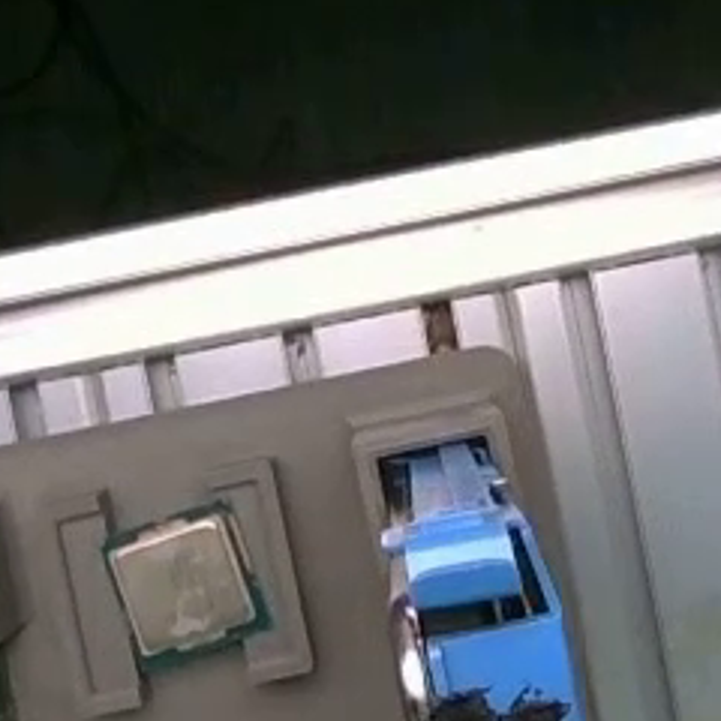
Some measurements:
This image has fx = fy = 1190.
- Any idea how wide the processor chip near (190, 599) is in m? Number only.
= 0.034
